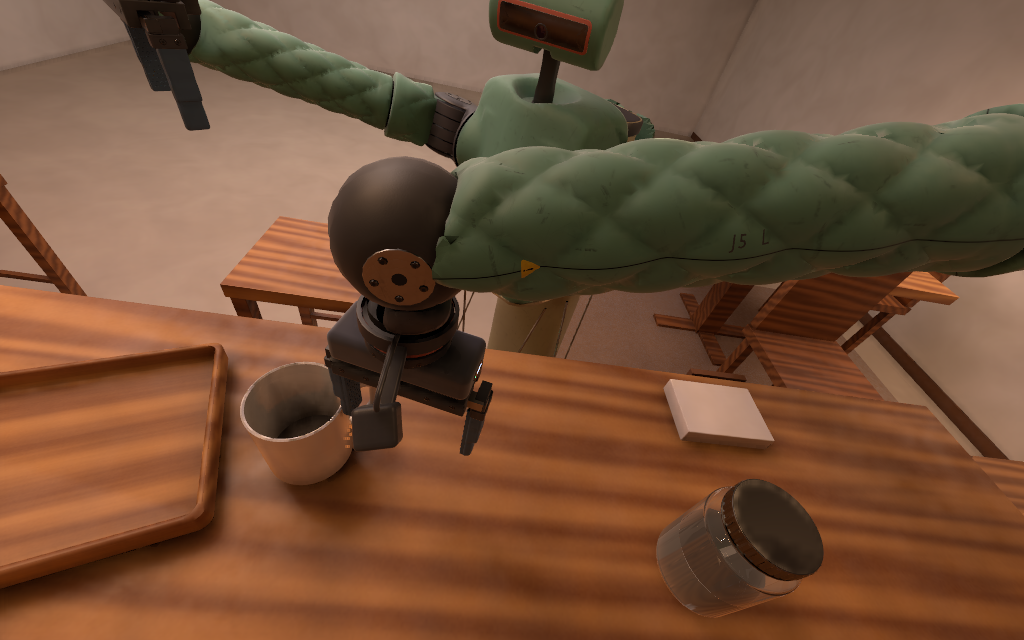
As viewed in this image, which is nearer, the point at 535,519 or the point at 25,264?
the point at 535,519

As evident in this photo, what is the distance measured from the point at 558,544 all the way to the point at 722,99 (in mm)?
6391

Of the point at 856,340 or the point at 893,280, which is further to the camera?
the point at 856,340

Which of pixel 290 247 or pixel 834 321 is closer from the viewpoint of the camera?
pixel 290 247

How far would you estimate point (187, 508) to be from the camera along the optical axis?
0.37 m

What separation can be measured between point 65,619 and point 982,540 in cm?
100.7

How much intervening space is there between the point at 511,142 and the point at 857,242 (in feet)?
2.20

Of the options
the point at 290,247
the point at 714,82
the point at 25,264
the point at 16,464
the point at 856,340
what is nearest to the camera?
the point at 16,464

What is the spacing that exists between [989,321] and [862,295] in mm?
1434

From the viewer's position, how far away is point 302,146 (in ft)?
10.88

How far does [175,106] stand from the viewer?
3.41 m

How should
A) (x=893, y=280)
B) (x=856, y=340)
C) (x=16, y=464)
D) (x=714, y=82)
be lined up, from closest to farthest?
(x=16, y=464) < (x=893, y=280) < (x=856, y=340) < (x=714, y=82)

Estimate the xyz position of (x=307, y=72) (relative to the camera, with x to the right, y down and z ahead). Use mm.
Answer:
(-400, -484, 757)

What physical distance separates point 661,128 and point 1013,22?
12.137 feet

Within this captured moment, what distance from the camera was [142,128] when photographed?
3.03 meters

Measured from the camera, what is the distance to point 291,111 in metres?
3.79

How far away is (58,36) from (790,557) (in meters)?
6.31

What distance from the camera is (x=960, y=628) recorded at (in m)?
0.43

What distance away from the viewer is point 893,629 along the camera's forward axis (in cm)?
41.7

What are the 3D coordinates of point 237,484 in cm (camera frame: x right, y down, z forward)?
(-28.3, 17.0, 39.9)

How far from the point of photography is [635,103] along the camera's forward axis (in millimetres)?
5553

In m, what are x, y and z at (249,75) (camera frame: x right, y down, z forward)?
(-0.498, -0.464, 0.734)

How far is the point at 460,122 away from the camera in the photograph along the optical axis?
88.9cm
